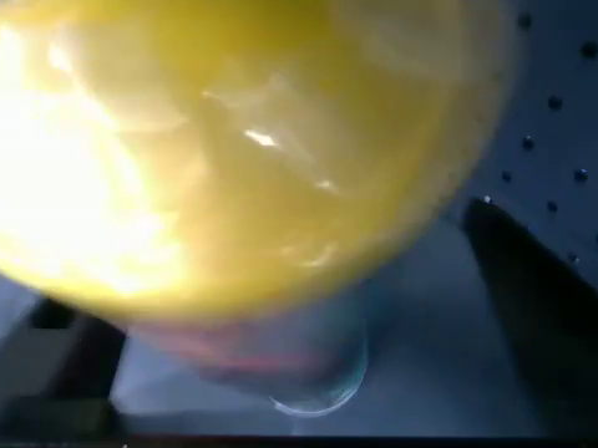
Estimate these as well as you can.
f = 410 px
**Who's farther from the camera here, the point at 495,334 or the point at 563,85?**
point at 495,334

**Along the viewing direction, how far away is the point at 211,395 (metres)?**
0.213

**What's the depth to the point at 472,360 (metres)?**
0.218

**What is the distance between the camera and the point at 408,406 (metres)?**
0.209

